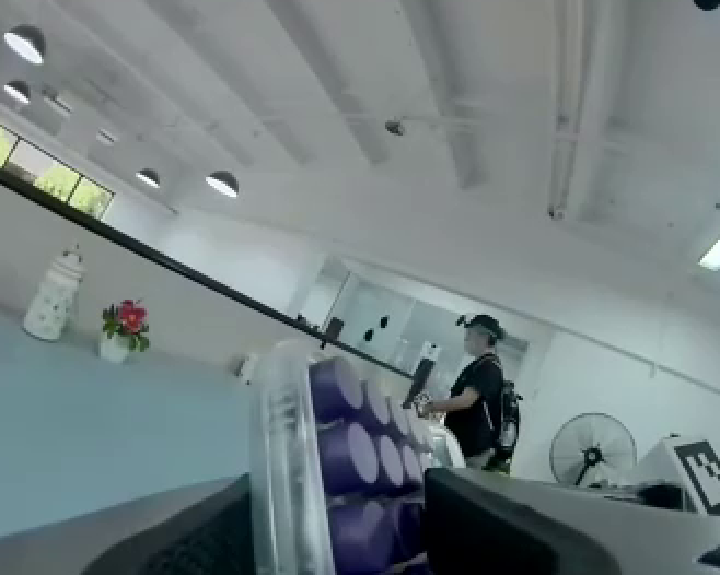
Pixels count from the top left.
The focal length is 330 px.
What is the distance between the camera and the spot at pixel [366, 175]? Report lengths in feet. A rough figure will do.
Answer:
About 16 feet
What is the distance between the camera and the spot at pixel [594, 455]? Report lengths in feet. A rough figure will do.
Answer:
About 8 feet
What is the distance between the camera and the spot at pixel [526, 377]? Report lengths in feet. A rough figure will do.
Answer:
About 11 feet
